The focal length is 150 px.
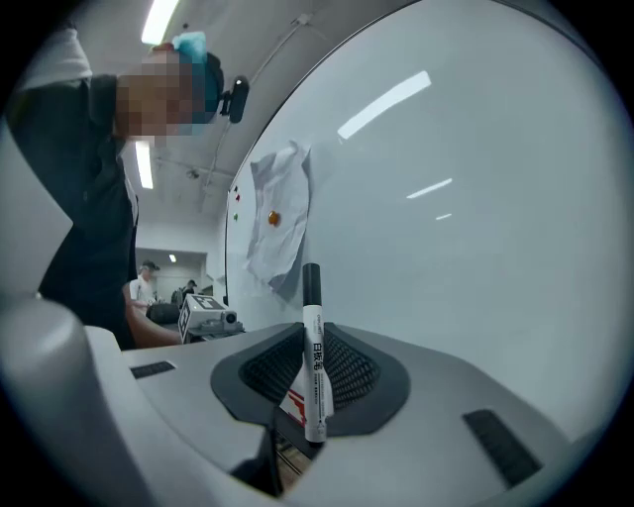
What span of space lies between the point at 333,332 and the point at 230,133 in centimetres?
251.7

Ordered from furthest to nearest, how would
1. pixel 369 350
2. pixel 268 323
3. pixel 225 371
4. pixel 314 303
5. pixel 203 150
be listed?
pixel 203 150
pixel 268 323
pixel 314 303
pixel 369 350
pixel 225 371

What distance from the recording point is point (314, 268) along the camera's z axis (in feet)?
0.379

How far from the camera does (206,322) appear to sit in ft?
0.644

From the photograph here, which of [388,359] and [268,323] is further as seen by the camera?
[268,323]

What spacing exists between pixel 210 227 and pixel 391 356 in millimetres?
4500

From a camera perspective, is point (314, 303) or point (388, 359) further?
point (314, 303)

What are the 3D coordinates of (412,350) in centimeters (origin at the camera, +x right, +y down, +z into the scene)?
(4.8, 5.0, 6.1)

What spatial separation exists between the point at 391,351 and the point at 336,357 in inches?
1.45

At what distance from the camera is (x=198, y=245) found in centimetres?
320.2

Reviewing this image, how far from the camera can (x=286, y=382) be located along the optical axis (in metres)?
0.077

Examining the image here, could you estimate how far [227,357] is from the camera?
0.053m

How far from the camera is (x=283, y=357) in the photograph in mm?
78

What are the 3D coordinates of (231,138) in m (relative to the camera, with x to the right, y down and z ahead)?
(-1.226, -1.590, 1.620)

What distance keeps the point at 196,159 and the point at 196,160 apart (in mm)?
26

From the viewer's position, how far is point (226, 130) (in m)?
1.476

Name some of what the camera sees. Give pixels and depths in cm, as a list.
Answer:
- whiteboard marker [313,363]: 9.6 cm

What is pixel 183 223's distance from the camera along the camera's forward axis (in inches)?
116.22
